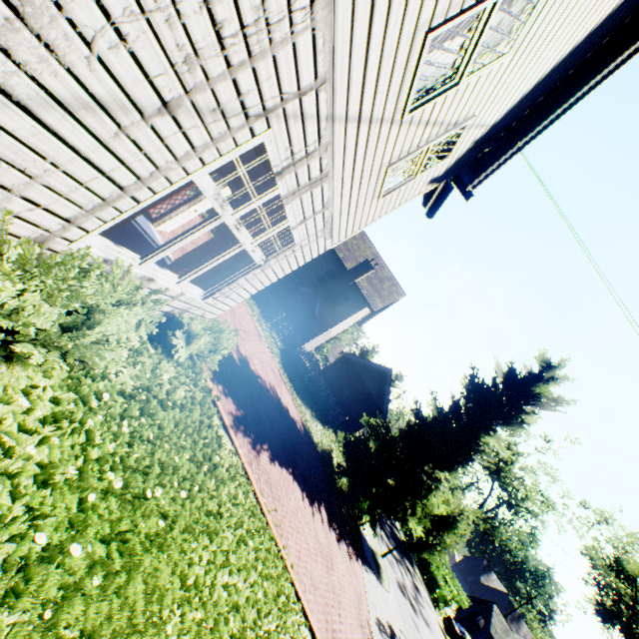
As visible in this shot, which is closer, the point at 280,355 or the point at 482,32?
the point at 482,32

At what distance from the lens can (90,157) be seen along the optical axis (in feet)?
7.23

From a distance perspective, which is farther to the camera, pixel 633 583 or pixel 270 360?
pixel 633 583

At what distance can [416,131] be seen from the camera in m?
4.38

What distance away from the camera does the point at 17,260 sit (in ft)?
7.38

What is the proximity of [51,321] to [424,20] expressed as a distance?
3.98 meters

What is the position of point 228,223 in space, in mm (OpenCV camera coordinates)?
(-1125, -1186, 3934)

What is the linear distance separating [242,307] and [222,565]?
12.9 m

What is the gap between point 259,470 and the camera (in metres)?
7.76

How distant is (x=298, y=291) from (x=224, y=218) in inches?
836

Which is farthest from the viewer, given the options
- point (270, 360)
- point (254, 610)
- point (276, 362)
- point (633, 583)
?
point (633, 583)

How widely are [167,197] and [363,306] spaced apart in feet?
70.7

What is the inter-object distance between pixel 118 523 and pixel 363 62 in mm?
4491

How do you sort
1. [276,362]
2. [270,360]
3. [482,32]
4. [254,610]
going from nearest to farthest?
1. [482,32]
2. [254,610]
3. [270,360]
4. [276,362]

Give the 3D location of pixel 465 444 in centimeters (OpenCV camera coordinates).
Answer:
(735, 630, 1606)

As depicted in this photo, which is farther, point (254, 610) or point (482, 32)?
point (254, 610)

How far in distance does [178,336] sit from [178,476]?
216 centimetres

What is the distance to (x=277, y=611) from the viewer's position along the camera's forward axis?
5574mm

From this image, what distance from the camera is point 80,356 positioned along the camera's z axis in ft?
10.8

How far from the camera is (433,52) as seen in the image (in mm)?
3488

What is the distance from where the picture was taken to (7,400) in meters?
2.39

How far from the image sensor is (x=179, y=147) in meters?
2.52

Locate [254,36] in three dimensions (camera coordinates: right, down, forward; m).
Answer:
(-0.43, -1.84, 2.08)
